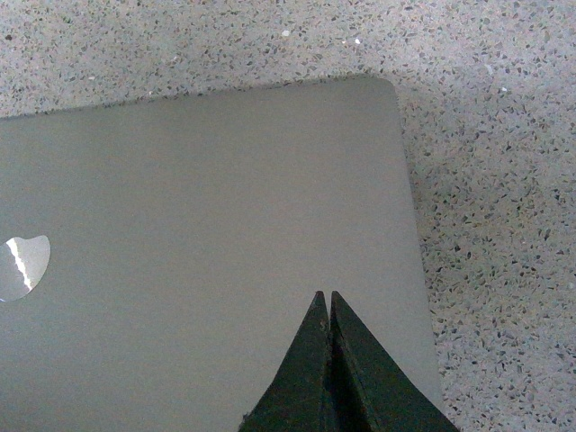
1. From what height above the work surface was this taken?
around 18.6 centimeters
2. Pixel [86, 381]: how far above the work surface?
around 1.7 centimeters
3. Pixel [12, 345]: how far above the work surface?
around 1.6 centimeters
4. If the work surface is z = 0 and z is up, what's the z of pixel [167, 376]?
around 1.6 centimeters
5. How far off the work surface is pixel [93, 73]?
around 0.0 centimeters
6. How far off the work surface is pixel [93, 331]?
around 1.5 centimeters
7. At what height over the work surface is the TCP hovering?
around 8.4 centimeters
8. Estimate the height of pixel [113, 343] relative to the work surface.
around 1.6 centimeters
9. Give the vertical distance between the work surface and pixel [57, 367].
around 1.6 centimeters
